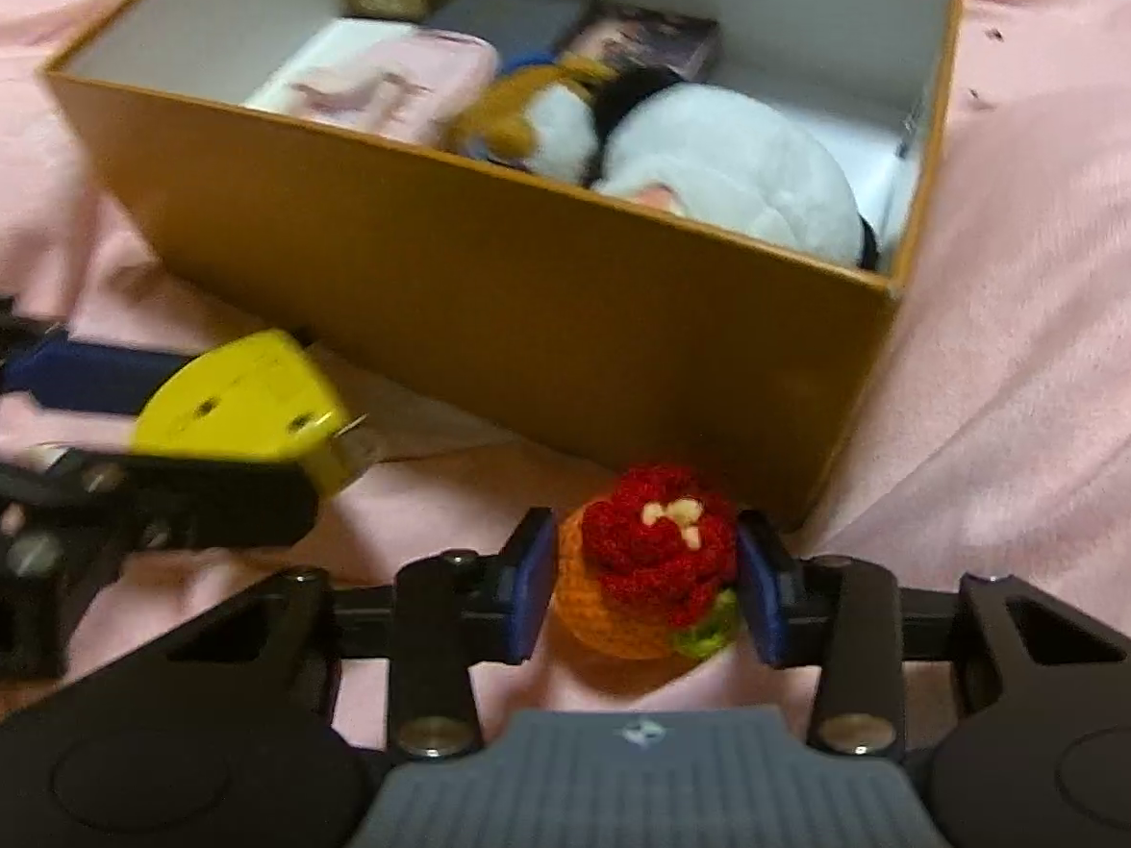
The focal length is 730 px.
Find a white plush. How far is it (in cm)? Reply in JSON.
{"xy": [742, 166], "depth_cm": 19.3}
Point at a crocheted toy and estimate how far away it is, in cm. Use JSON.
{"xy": [646, 557], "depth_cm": 13.2}
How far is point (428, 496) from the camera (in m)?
0.214
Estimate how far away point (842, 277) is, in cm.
11.7
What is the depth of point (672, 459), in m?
0.196
